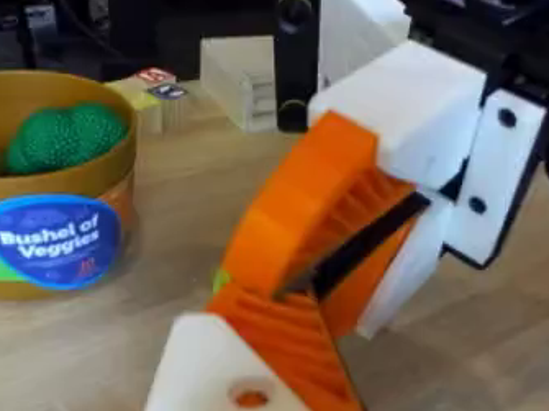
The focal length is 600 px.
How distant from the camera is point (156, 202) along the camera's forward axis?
50.4 cm

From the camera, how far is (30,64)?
1481mm

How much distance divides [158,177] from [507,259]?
30.7 cm

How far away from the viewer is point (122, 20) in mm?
1528

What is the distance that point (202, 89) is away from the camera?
2.254 ft

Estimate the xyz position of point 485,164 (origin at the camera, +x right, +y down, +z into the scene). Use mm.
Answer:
(78, -15, 215)

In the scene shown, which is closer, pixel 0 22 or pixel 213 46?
pixel 213 46

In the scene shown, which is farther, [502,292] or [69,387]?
[502,292]

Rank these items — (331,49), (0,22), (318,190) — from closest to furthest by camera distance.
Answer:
(318,190), (331,49), (0,22)

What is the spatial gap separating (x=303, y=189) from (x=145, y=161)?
43.2 cm

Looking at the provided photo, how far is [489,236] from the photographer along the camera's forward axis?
233mm

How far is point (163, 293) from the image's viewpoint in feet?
1.36

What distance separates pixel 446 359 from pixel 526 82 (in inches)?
9.16

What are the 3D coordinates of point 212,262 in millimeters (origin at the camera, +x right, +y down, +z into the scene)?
(-45, 43, 446)

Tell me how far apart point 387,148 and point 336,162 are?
0.02 m

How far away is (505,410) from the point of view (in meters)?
0.35

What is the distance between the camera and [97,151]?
1.230 feet

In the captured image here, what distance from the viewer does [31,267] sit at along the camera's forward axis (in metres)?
0.37

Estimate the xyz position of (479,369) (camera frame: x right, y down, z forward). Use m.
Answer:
(0.135, 0.108, 0.379)

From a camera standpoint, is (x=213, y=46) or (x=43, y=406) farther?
(x=213, y=46)

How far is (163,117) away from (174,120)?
14mm

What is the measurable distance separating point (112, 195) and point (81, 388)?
0.379 feet

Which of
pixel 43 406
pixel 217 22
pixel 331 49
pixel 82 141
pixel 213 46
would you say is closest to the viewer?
pixel 331 49
